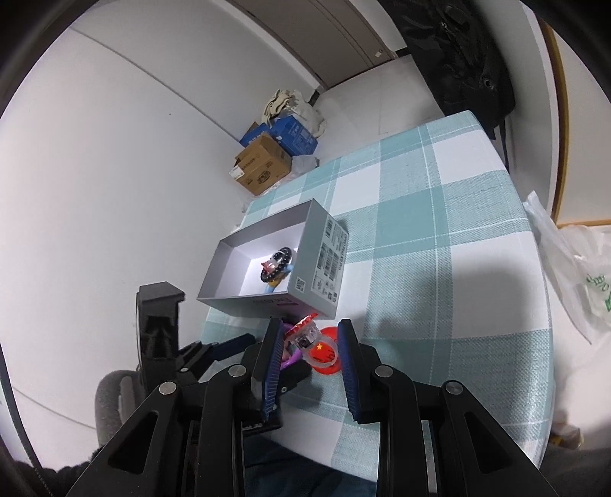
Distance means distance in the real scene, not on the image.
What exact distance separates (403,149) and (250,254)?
0.26 metres

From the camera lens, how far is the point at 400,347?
158 millimetres

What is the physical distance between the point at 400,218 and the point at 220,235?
111.3 centimetres

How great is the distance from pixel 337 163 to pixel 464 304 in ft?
0.94

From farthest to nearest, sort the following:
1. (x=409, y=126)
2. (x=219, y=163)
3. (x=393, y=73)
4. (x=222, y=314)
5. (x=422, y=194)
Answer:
(x=393, y=73)
(x=219, y=163)
(x=409, y=126)
(x=222, y=314)
(x=422, y=194)

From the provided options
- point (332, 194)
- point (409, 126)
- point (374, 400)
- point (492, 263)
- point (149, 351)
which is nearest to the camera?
point (374, 400)

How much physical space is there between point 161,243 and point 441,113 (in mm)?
1455

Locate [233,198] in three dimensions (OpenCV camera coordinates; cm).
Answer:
(-43.8, -37.5, 124.1)

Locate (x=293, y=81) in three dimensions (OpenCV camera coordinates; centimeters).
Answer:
(-16.9, -177.4, 176.7)

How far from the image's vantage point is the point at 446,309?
0.15 metres

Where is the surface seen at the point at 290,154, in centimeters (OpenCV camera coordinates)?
(-11.8, -64.7, 127.5)

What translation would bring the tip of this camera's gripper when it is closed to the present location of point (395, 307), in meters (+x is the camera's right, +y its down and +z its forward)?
(0.066, -0.003, 0.048)

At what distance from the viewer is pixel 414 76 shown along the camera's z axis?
113.2 cm

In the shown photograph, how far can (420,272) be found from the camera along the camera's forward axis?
17.6cm

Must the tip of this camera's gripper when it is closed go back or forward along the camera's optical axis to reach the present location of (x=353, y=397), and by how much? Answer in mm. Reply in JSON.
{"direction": "back", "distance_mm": 61}

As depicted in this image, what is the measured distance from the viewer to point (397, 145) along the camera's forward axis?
0.27 meters

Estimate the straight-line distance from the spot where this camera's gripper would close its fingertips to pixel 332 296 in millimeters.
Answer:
85

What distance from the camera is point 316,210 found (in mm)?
213

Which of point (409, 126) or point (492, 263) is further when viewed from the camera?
point (409, 126)

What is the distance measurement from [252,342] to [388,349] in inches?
6.40

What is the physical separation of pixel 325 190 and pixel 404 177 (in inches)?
4.85

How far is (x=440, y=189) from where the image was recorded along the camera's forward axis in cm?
19.6

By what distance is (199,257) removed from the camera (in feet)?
3.52

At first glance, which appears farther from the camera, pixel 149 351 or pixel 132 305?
pixel 132 305

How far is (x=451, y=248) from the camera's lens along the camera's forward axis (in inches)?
6.49

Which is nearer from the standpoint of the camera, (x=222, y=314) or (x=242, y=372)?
(x=242, y=372)

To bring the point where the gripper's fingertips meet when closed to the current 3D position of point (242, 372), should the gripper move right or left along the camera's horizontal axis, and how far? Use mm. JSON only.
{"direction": "left", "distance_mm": 26}
